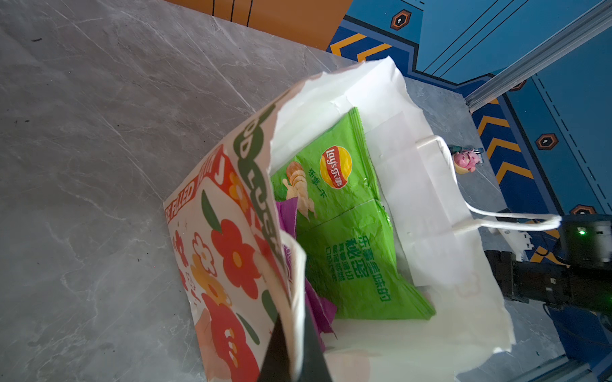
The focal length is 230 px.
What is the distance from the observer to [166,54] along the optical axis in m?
0.383

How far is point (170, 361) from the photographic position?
0.857ft

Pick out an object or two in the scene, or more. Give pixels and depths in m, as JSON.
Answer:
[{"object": "large green packet", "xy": [349, 241], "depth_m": 0.224}]

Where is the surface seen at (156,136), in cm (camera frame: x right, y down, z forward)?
(-22.8, -7.7, 33.3)

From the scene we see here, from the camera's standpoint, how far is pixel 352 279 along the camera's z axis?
22.8cm

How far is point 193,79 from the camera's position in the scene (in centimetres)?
38.9

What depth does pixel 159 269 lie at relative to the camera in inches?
11.20

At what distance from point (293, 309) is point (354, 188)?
0.150 metres

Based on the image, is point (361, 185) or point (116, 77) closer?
point (361, 185)

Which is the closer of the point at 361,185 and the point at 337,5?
the point at 361,185

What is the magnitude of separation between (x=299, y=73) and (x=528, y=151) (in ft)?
2.352

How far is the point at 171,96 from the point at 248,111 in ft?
0.416

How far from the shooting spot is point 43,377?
8.51 inches

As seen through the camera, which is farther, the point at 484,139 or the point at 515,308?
the point at 484,139

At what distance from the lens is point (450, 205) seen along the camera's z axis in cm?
18.3

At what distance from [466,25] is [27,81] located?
2.846 feet

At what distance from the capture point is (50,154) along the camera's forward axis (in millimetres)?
271

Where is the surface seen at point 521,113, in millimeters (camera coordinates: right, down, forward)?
(655, -223, 728)
